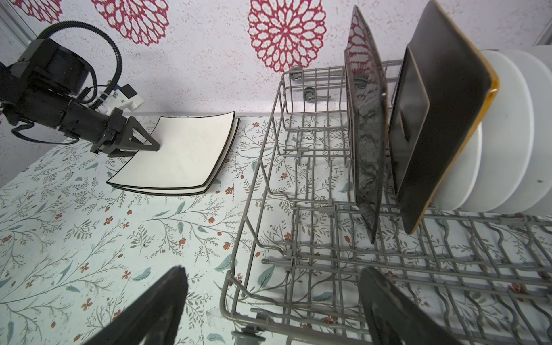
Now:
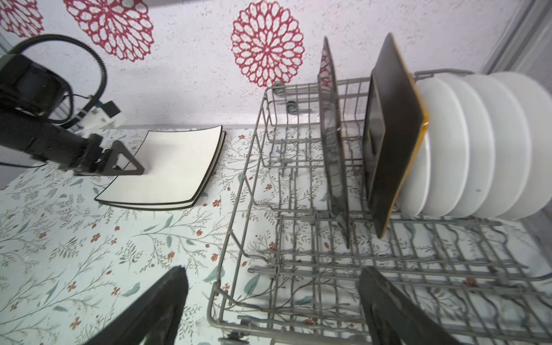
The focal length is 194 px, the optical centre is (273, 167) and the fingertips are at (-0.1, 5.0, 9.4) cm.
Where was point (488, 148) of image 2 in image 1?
out of view
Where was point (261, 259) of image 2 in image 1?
[276, 250]
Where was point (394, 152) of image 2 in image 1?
[436, 135]
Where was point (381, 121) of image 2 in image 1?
[420, 102]
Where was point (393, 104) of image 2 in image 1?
[437, 78]
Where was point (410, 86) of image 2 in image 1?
[469, 49]
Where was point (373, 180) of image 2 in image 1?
[406, 169]
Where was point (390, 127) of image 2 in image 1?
[436, 103]
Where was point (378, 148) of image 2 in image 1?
[414, 133]
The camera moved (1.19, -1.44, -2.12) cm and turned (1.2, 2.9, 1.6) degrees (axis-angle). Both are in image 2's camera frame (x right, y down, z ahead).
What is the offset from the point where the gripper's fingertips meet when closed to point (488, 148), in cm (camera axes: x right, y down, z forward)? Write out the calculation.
Same point in image 1: out of view, so can't triangulate
Depth by eye ≈ 19.4 cm
Right of the camera = (x - centre x) * depth / focal length = (488 - 273) * 19.4 / 194 = 21.5 cm
Down from the camera = (y - centre y) * depth / focal length = (148 - 167) * 19.4 / 194 = -1.9 cm
From the fingertips = (right, down, depth) - fingertips = (21.5, -1.9, 19.4) - (-0.1, 5.0, 9.4) = (21.6, -6.9, 10.0) cm
Would closing now pinch that exact spot? no
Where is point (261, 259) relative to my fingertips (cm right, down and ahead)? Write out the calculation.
Same point in image 1: (276, 250)
Lens distortion: small
With the camera's turn undone = (276, 250) rotated by (-1.2, -2.9, -1.6) degrees = (269, 255)
Parallax in x = 269 - 261 = 8 px, too small to triangulate
Depth by eye ≈ 29.0 cm
Right of the camera ≈ -1.8 cm
Down from the camera ≈ 12.9 cm
From the fingertips = (right, down, depth) - fingertips = (-1.8, 12.9, 29.0) - (-0.1, 5.0, 9.4) = (-1.7, 7.9, 19.6) cm
Would closing now pinch that exact spot? no
